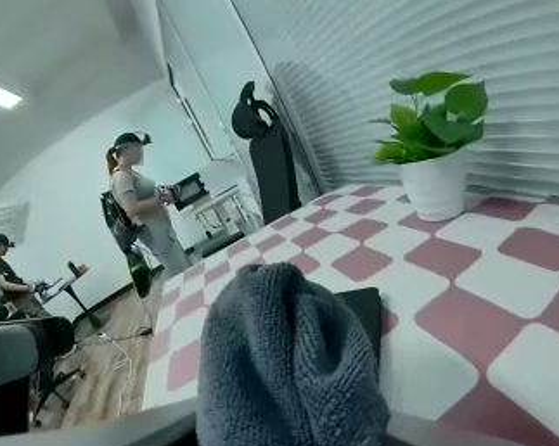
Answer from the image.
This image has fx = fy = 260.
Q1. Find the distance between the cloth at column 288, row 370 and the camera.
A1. Roughly 6.6 cm

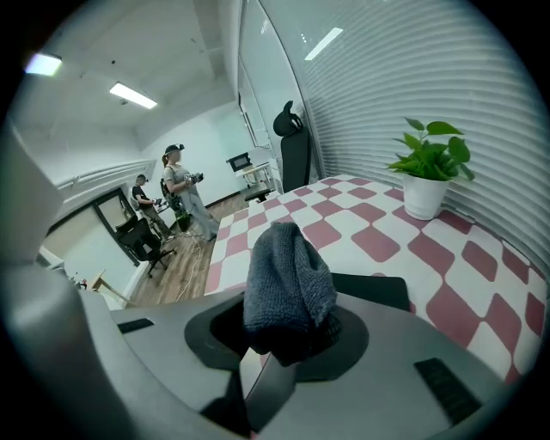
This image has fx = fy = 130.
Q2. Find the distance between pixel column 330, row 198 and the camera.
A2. Roughly 40.2 cm

